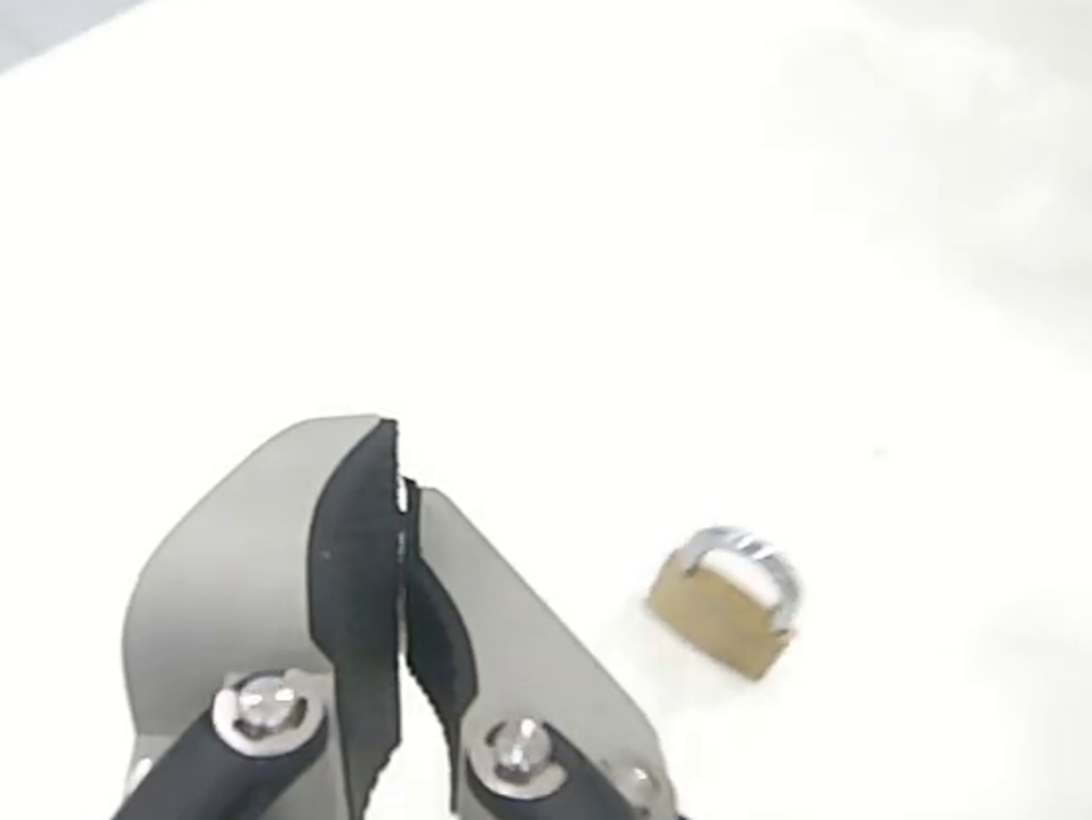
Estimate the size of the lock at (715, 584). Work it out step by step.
True size ≈ 4.3 cm
Opposite edges: (672, 553), (792, 639)
Size in the image = sqrt((792 - 672)^2 + (639 - 553)^2) = 148 px
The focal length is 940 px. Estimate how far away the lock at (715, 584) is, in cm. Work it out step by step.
Depth = focal length * true size / size in the image = 940 * 4.3 / 148 = 27.3 cm
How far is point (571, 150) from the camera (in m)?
0.435
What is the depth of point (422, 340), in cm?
38.1
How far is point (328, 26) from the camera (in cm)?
48.2
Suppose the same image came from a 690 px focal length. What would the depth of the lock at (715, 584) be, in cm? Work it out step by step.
Depth = focal length * true size / size in the image = 690 * 4.3 / 148 = 20.0 cm
